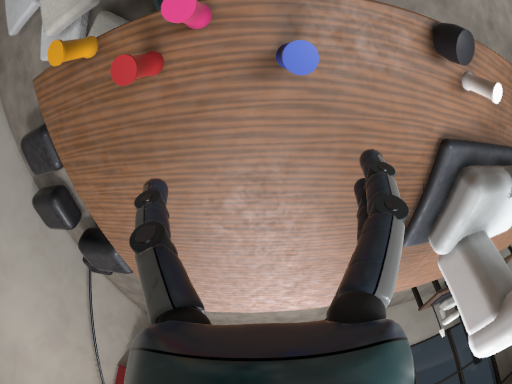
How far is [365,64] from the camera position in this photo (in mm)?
394

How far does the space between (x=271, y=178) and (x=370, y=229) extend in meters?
0.536

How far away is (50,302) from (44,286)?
224mm

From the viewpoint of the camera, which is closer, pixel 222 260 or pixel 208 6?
pixel 208 6

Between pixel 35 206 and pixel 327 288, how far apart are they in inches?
108.15

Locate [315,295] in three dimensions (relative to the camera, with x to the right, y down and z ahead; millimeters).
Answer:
(333, 579, 1064)

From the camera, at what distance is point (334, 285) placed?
3.275 ft

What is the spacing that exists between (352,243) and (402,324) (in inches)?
169.15

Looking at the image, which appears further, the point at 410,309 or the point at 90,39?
the point at 410,309

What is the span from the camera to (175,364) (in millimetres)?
29

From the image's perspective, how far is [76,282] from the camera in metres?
2.035

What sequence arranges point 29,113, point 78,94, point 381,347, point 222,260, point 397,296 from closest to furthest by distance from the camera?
point 381,347 → point 78,94 → point 222,260 → point 29,113 → point 397,296

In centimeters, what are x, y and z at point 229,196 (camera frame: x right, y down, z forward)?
(-8.0, 1.4, 63.7)

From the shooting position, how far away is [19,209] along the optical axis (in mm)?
1294

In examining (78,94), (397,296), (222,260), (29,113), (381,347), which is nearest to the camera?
(381,347)

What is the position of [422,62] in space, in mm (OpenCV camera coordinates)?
(437, -340, 363)

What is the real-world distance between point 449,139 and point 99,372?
423.1 cm

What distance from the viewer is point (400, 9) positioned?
0.950 ft

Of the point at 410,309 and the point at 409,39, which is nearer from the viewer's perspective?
the point at 409,39

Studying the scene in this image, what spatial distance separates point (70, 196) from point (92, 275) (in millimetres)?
1596

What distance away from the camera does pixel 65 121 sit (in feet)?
1.510

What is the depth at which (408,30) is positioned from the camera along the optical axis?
32.0 centimetres

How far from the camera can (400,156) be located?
1.771 ft
